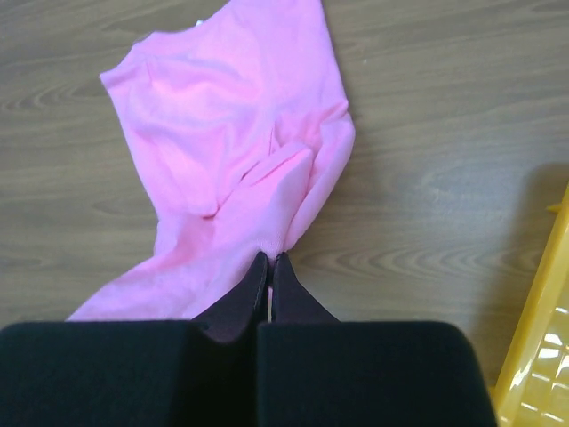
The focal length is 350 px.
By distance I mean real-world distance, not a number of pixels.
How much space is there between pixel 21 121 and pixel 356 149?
0.449 metres

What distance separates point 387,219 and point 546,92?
0.539ft

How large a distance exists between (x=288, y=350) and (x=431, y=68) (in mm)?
340

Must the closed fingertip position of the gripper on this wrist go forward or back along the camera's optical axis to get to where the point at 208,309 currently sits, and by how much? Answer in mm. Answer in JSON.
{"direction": "back", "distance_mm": 60}

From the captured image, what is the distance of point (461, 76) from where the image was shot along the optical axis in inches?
11.94

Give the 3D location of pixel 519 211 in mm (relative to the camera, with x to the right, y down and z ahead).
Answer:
(191, -3, 283)

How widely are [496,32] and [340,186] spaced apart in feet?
0.613

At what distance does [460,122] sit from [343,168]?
10.9 centimetres

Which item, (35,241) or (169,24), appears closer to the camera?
(169,24)

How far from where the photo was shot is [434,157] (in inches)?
12.03

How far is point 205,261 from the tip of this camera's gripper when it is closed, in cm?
16.1

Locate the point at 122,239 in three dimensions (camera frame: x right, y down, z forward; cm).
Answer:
(-19.0, 2.8, 40.0)

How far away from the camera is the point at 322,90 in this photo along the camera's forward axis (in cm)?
32.9

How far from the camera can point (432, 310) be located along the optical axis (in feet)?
0.975

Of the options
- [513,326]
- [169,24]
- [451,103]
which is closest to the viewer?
[513,326]

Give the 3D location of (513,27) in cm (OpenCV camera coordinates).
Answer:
(19.3, -16.0, 29.4)

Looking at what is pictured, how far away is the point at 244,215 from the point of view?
0.997ft

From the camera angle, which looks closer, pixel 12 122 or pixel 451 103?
pixel 451 103

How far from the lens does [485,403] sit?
3.0 centimetres

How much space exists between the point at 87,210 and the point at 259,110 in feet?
0.808

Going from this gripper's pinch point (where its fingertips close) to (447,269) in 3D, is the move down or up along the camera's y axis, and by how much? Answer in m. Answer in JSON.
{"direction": "down", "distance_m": 0.027}

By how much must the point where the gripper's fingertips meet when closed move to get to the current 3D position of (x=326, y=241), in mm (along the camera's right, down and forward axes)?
(43, 5, 180)

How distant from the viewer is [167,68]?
0.381 meters

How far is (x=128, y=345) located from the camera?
33 mm

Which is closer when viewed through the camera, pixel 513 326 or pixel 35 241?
pixel 513 326

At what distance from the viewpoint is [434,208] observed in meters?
0.303

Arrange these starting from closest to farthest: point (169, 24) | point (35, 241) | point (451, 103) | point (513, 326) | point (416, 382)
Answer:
point (416, 382) → point (513, 326) → point (451, 103) → point (169, 24) → point (35, 241)
